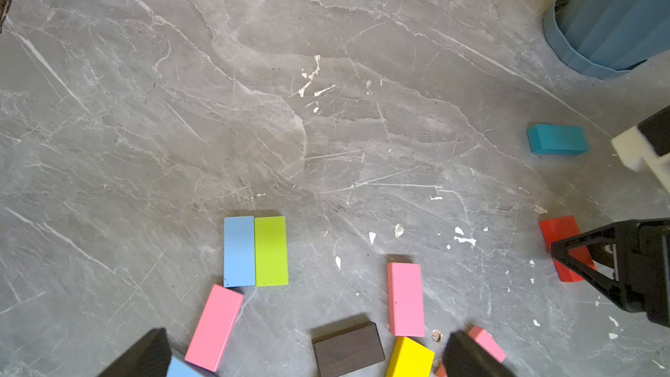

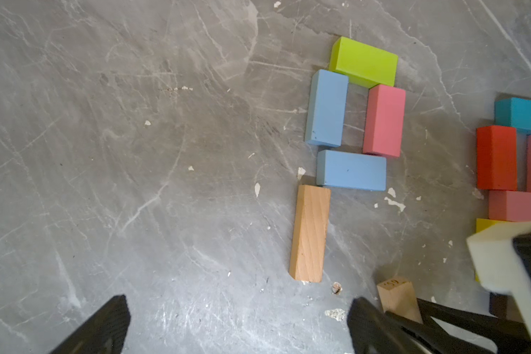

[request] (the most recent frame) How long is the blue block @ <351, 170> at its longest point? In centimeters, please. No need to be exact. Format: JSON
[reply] {"result_cm": 6}
